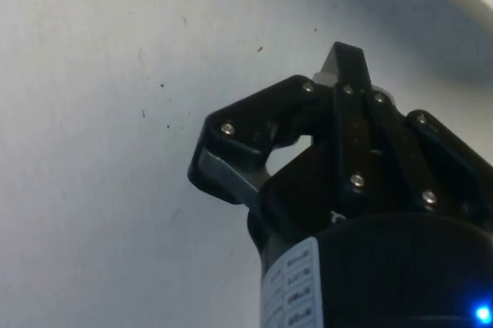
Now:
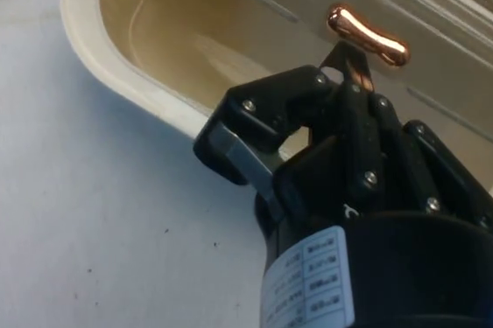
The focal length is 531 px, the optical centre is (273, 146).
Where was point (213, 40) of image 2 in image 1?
out of view
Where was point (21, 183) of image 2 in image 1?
out of view
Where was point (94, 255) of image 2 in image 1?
[168, 68]
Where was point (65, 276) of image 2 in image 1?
[131, 89]
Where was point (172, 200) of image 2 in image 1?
[272, 10]
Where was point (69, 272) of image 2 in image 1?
[137, 85]
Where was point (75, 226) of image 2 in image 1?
[147, 26]
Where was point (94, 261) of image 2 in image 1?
[167, 75]
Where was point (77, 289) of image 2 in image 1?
[145, 107]
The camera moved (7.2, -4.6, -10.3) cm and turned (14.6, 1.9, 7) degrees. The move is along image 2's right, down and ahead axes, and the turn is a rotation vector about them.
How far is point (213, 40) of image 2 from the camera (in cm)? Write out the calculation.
Match in image 1: out of view, so can't triangulate
Estimated depth ≈ 48.1 cm
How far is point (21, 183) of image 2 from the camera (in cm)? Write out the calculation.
Match in image 1: out of view, so can't triangulate
Estimated depth ≈ 46.4 cm
